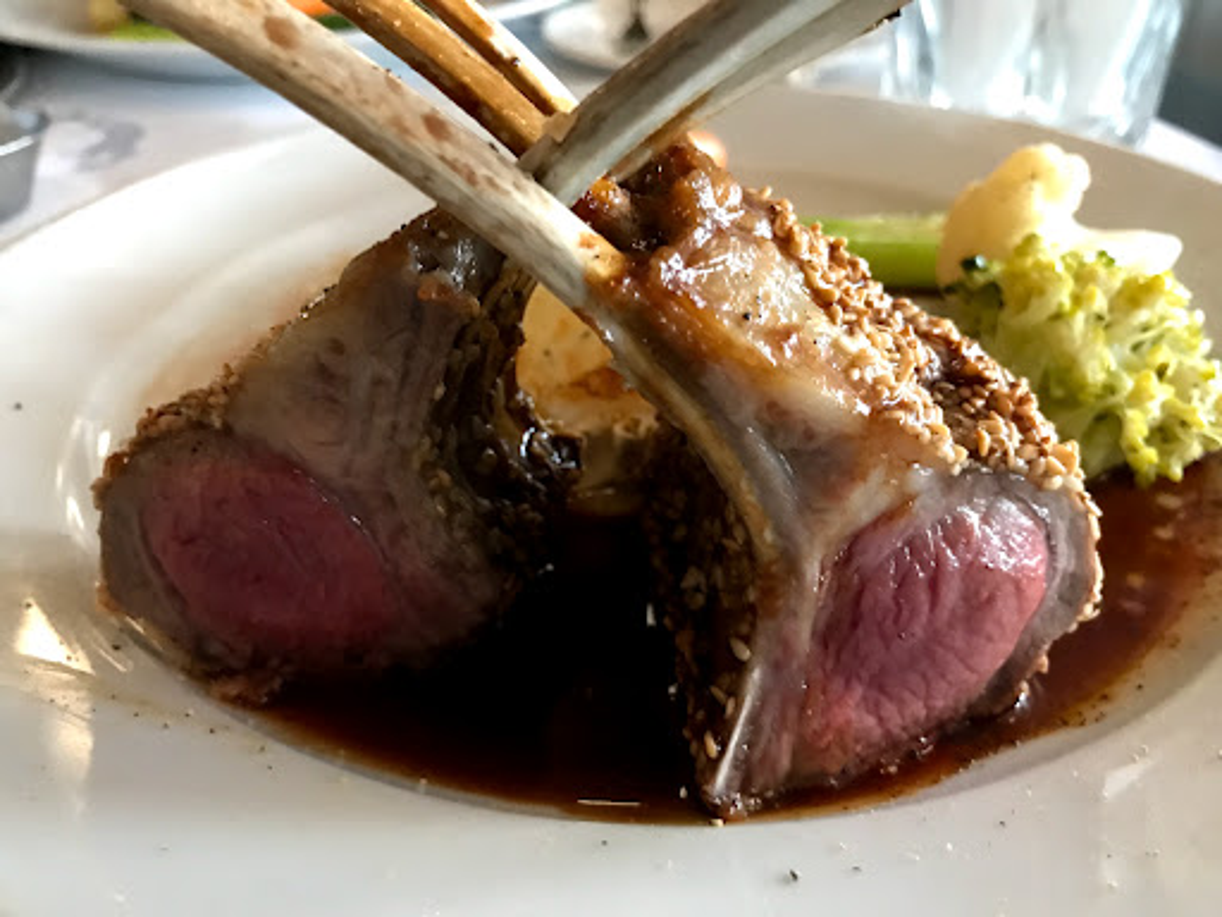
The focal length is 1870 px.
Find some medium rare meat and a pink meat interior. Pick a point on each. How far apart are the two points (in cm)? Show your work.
Medium rare meat: at (834, 495), depth ≈ 23.8 cm
Pink meat interior: at (917, 626), depth ≈ 25.4 cm
Gap in the image plane ≈ 2.2 cm
Depth gap = 25.4 − 23.8 = 1.6 cm
Straight-line distance = √(gap in the image plane² + depth gap²) = √(2.2² + 1.6²) = 2.7 cm
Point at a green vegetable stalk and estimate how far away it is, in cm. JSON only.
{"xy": [893, 247], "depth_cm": 36.6}
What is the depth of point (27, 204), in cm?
39.7
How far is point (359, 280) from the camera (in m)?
0.245
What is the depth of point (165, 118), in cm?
44.8
